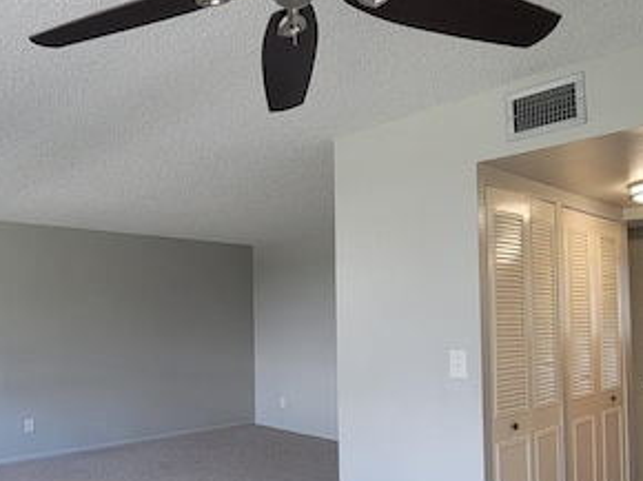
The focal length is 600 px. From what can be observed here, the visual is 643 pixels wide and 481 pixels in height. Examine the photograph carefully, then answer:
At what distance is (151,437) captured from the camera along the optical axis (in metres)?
6.29

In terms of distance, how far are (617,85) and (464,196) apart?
0.66 m

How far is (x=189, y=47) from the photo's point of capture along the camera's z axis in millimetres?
2116

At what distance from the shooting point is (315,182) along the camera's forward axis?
4225mm

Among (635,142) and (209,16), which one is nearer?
(209,16)

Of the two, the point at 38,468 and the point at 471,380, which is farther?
the point at 38,468

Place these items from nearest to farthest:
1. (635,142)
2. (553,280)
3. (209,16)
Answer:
1. (209,16)
2. (635,142)
3. (553,280)

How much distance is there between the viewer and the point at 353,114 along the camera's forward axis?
2.88 metres

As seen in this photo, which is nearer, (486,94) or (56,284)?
(486,94)

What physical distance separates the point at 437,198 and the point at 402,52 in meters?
0.75

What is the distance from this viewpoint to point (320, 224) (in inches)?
239

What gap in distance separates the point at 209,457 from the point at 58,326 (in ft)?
6.58

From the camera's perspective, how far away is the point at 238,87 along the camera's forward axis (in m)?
2.48

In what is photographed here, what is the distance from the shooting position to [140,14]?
1.31m

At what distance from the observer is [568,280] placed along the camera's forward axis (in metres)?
3.36

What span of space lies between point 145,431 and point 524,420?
182 inches

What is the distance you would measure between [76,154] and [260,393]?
16.0 ft

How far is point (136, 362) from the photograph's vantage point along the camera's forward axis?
20.6 feet

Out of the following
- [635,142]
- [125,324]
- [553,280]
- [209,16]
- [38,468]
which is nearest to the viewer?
[209,16]

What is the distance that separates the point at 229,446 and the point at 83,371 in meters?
1.74

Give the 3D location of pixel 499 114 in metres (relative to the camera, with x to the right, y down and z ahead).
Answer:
(0.70, -0.50, 2.68)

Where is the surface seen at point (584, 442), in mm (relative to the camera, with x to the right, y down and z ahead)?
(1380, 1107, 3392)

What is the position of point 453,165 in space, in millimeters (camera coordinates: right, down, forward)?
(544, -312, 2790)
